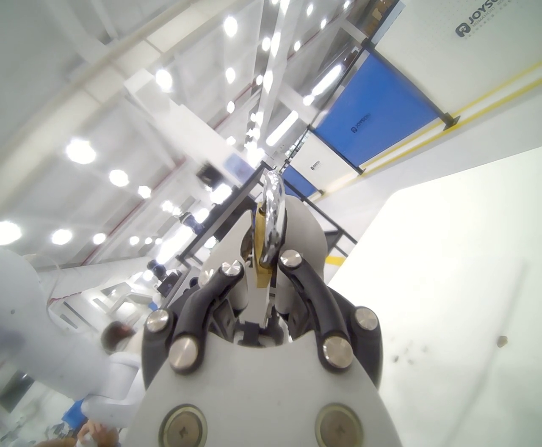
[request] Is point (70, 113) nearer to the point the photo was taken from than point (80, 321)? Yes or no?
[reply] Yes
[request] What's the distance from my viewpoint to point (207, 144)?
[reply] 3.40 metres
[request] Who's closer to the camera, point (328, 34) or point (87, 155)?
[reply] Point (87, 155)
